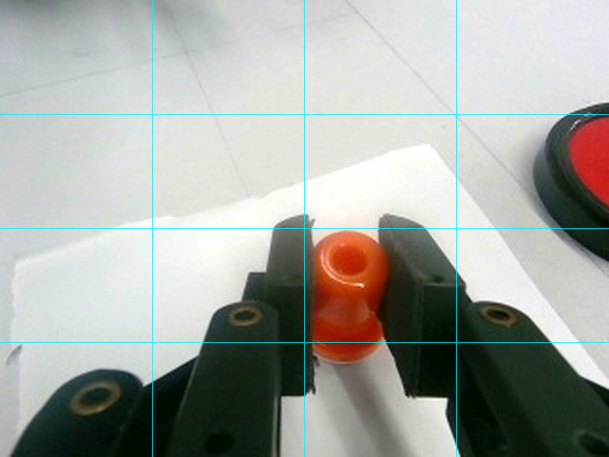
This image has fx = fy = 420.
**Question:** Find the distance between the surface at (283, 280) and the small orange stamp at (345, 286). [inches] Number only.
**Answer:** 0.8

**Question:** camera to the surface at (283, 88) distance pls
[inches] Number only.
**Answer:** 7.2

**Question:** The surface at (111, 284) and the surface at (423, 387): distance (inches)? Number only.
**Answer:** 3.8

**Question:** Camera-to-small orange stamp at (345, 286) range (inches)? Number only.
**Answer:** 3.4

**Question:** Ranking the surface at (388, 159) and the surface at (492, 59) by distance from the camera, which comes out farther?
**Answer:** surface at (492, 59)

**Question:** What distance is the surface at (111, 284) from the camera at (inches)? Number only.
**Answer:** 5.0

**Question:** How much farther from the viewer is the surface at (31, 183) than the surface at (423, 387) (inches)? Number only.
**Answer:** 3.1

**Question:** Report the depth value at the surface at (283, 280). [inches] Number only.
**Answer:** 2.8

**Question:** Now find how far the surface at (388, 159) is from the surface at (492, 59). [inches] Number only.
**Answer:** 3.3

